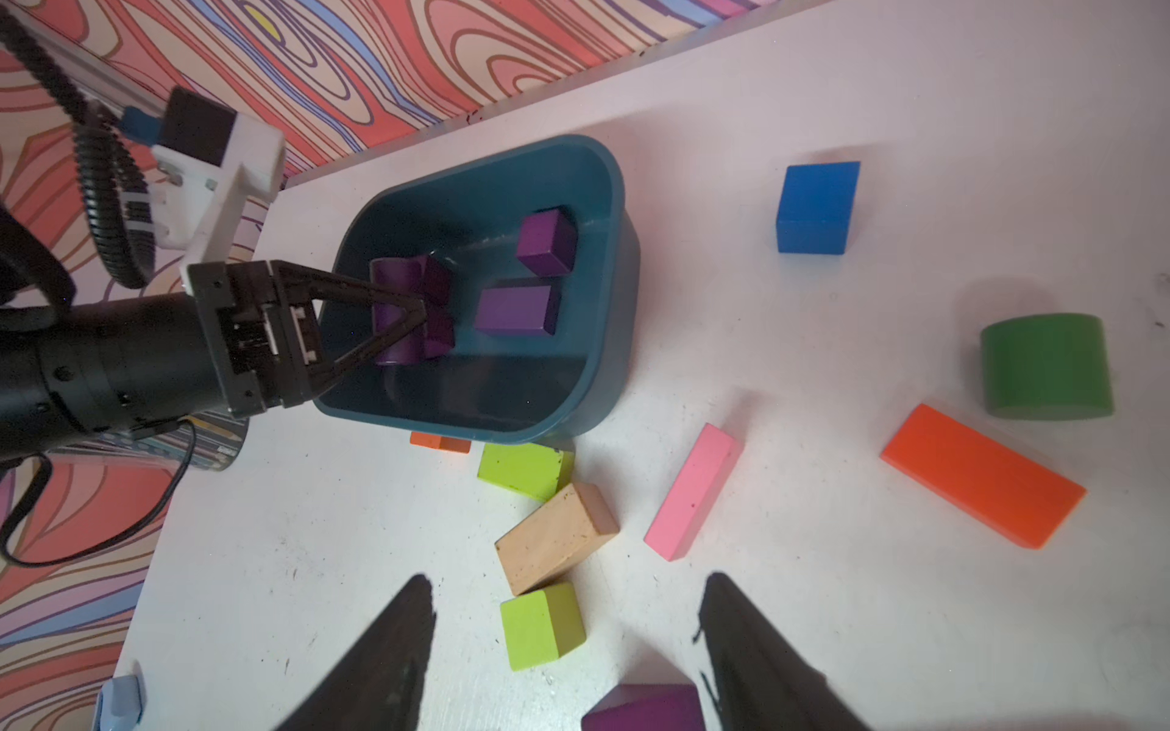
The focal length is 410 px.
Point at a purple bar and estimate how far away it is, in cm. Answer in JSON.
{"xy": [546, 250], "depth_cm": 26.6}
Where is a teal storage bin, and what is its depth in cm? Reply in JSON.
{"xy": [506, 389], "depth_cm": 29.3}
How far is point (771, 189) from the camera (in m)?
0.236
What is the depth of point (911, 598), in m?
0.165
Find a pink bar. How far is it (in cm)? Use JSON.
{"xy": [713, 455], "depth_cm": 18.9}
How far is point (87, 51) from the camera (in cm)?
47.9
